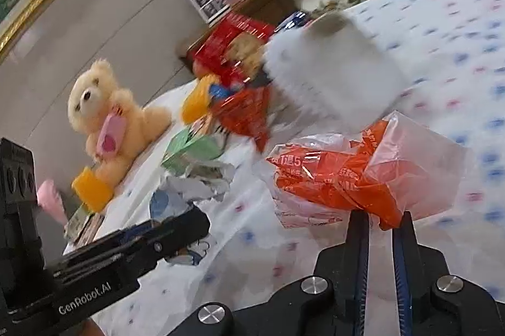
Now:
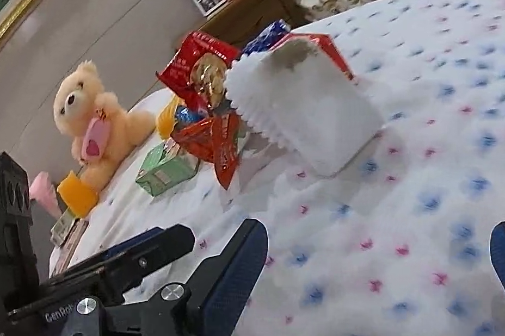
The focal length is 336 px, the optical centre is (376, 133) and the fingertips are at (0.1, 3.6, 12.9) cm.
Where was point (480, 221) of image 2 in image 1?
[502, 149]
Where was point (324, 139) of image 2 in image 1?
[361, 95]
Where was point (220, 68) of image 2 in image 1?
[256, 45]
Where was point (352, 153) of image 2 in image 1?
[384, 109]
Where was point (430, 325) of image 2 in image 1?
[472, 233]
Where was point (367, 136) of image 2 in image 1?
[396, 95]
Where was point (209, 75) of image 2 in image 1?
[244, 53]
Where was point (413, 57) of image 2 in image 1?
[428, 35]
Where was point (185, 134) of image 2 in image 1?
[221, 107]
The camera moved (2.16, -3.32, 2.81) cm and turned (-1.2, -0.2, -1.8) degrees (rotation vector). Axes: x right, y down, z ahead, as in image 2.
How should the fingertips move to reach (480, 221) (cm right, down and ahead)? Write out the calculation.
Same point in image 1: (502, 149)
Lens distortion: small
Without the rotation = (502, 149) rotated by (1.2, 0.2, 1.8) degrees = (503, 146)
Shift in y = 146 - 221 = -75 px
Pixels from centre = 146 - 133 = 13 px
Depth = (focal length · move down - pixels from centre · move ahead) / shift = (336 · (-3.32) - 13 · 2.81) / (-75) = (-1115.52 - 36.53) / (-75) = -1152.05 / (-75) = 15.4 cm
Right of the camera ≈ 5.1 cm
Down from the camera ≈ 4.3 cm
Offset = (right, down, depth) - fingertips = (5.1, 4.3, 15.4) - (0.1, 3.6, 12.9) = (5.0, 0.7, 2.5) cm
Between the fingers? no
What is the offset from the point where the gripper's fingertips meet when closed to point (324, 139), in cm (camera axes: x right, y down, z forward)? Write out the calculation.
Same point in image 1: (361, 95)
Lens distortion: small
Without the rotation = (361, 95) rotated by (1.2, 0.2, 1.8) degrees = (363, 87)
Shift in y = 87 - 139 = -52 px
Pixels from centre = 87 - 133 = -46 px
Depth = (focal length · move down - pixels from centre · move ahead) / shift = (336 · (-3.32) - (-46) · 2.81) / (-52) = (-1115.52 - (-129.26)) / (-52) = -986.26 / (-52) = 19.0 cm
Right of the camera = (x - centre x) · depth / focal length = (324 - 376) · 19.0 / 336 = -2.9 cm
Down from the camera = (y - centre y) · depth / focal length = (139 - 133) · 19.0 / 336 = 0.3 cm
Offset = (right, down, depth) - fingertips = (-2.9, 0.3, 19.0) - (0.1, 3.6, 12.9) = (-3.0, -3.3, 6.1) cm
Between the fingers? no
